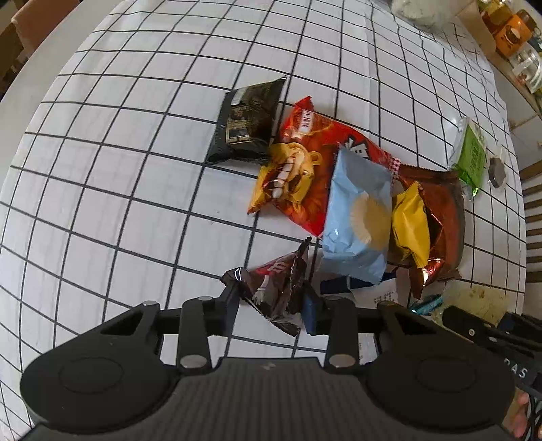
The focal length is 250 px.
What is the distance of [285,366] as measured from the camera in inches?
2.33

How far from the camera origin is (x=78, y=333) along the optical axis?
0.14 meters

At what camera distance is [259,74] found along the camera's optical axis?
0.674ft

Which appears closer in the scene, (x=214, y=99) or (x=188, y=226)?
(x=188, y=226)

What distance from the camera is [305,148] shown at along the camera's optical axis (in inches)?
6.14

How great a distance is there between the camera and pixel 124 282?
0.516ft

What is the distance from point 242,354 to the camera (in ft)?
0.53

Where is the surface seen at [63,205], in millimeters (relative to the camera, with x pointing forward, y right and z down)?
(157, -168, -17)

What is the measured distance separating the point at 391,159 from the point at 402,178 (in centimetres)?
2.5

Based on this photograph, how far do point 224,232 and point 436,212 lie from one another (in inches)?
6.13

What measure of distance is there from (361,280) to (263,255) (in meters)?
0.07

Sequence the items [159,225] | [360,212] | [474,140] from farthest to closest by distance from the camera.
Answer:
[474,140] → [159,225] → [360,212]

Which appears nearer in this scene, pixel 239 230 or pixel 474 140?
pixel 239 230

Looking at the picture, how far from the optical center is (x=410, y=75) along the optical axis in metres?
0.24

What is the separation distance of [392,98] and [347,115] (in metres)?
0.07

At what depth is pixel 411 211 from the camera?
149 mm

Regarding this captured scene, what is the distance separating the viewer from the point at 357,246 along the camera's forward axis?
0.14m

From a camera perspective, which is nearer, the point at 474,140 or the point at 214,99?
the point at 214,99

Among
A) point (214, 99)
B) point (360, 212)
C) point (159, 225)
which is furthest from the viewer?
point (214, 99)

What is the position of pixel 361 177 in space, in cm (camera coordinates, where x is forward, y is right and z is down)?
(15.8, 6.1, -3.2)

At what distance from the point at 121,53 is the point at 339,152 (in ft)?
0.81

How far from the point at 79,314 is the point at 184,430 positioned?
0.17 m

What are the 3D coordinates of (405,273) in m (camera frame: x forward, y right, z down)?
(0.191, 0.116, 0.040)
